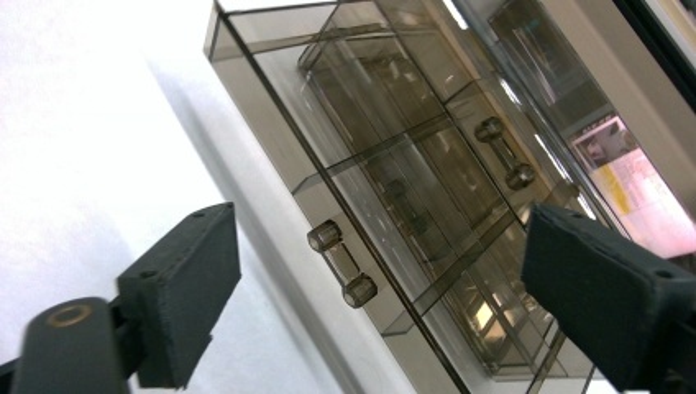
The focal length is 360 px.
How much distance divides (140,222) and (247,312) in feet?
0.192

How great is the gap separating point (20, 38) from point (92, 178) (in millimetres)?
70

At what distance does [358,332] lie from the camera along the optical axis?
0.593 feet

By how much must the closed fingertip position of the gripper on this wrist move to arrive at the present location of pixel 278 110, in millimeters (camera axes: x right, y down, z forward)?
(-35, -39, 24)

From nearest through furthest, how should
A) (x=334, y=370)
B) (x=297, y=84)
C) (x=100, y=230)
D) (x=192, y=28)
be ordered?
(x=100, y=230), (x=334, y=370), (x=192, y=28), (x=297, y=84)

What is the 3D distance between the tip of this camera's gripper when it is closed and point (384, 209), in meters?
0.114

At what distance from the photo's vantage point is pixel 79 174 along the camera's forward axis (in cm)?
14.2

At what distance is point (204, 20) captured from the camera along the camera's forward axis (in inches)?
8.24

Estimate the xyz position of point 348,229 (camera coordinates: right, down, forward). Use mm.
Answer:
(1, 12, 134)

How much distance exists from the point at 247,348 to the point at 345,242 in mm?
63

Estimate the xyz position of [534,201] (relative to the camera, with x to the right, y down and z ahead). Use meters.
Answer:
(0.085, 0.002, 0.162)

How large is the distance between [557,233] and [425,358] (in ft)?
0.251

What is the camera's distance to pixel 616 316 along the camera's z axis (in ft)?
0.214

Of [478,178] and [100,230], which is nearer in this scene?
[100,230]

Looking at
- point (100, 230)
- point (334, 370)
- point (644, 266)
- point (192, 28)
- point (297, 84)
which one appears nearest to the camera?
point (644, 266)

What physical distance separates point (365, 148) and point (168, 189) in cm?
11.3

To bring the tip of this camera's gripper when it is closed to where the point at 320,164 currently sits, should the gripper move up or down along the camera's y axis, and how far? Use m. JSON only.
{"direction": "up", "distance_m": 0.018}

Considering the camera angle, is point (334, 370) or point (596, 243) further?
point (334, 370)

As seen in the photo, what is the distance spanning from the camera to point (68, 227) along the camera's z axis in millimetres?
133

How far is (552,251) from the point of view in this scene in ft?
0.264

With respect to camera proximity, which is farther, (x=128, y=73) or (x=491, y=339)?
(x=491, y=339)

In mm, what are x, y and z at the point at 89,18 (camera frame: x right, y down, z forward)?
(-125, -86, 171)

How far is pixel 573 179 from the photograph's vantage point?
0.488 ft

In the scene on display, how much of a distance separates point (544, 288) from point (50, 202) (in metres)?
0.167

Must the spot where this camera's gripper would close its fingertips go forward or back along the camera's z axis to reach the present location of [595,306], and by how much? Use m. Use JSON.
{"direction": "back", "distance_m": 0.042}

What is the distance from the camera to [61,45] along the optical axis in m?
0.159

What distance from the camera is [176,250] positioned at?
7.2 centimetres
